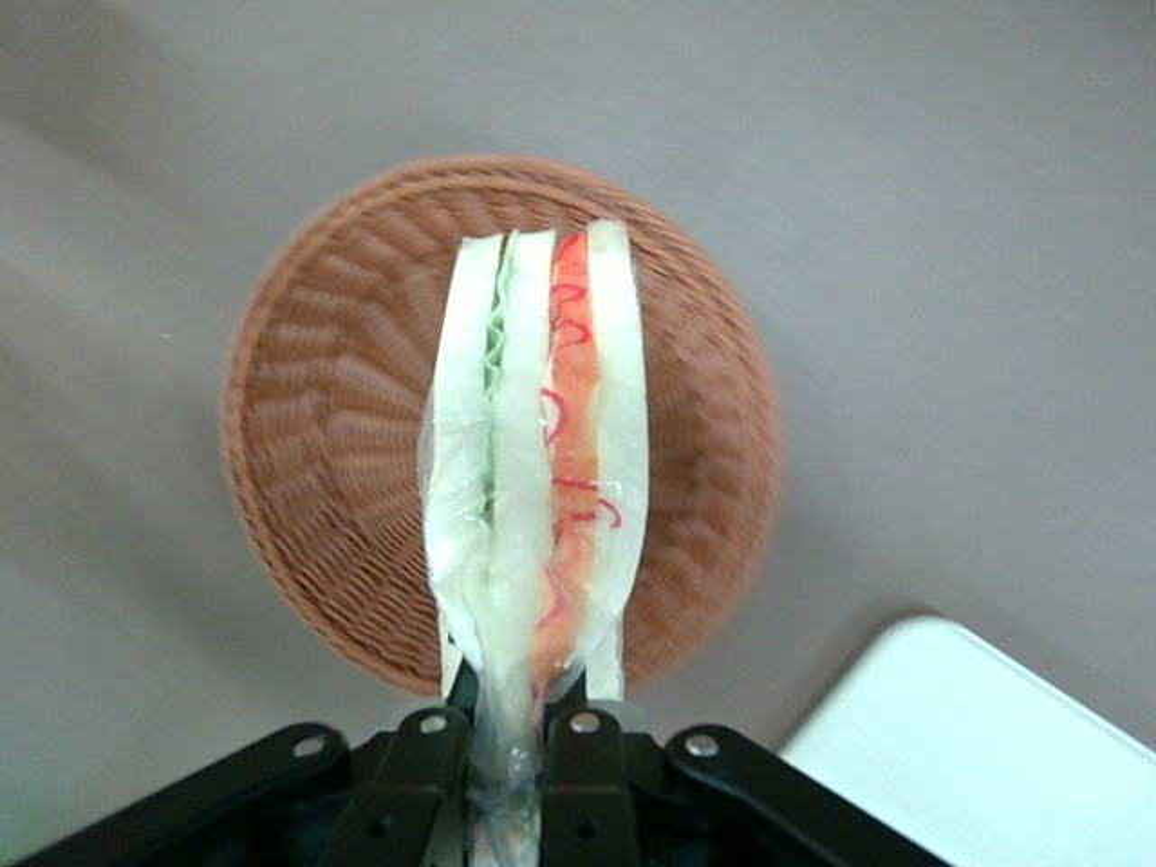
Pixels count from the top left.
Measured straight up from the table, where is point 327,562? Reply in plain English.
It's 3cm up.
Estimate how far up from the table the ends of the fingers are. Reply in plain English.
The tips are 25cm up.
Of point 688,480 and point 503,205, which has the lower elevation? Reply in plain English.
It's point 688,480.
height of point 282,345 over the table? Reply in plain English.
It's 4cm up.
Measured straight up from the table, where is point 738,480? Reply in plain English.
Its height is 5cm.
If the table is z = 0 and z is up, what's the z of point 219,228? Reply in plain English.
It's 0cm up.
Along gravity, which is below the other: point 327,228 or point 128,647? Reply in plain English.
It's point 128,647.
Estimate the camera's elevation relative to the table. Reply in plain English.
It's 40cm up.
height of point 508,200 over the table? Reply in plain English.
Its height is 5cm.
